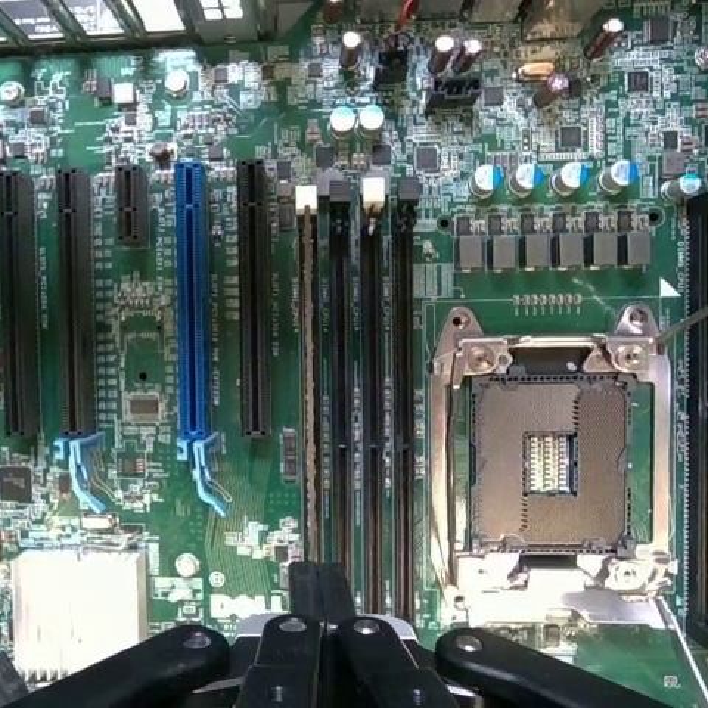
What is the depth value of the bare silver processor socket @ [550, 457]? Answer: ~19.0 cm
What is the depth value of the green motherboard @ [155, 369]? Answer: ~20.1 cm
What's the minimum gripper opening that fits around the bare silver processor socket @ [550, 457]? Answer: ~7.8 cm
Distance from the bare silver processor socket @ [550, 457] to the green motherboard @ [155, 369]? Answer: ~13.5 cm
